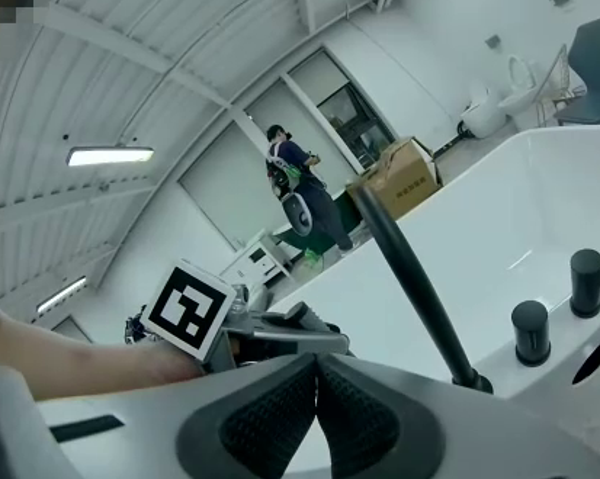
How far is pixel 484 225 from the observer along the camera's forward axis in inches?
28.15

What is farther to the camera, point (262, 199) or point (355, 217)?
point (262, 199)

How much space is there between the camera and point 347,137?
3.369 m

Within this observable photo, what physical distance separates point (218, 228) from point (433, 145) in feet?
12.973

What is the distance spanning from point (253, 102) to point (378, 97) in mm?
1979

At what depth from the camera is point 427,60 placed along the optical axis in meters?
2.607

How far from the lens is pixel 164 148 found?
318.0 cm

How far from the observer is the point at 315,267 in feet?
9.666

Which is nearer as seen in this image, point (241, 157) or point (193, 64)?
point (193, 64)

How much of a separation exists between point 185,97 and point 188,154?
1167 mm

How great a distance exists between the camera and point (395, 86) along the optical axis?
2.859 m

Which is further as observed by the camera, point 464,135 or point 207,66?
point 464,135

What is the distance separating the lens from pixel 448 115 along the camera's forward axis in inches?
111.59

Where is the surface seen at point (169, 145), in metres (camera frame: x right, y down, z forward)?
(-2.113, -1.511, 3.190)

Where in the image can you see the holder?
(596, 356)

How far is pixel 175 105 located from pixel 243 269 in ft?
8.446

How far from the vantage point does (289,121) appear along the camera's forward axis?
331.9cm

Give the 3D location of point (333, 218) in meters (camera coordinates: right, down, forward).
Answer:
(0.355, -0.228, 2.319)
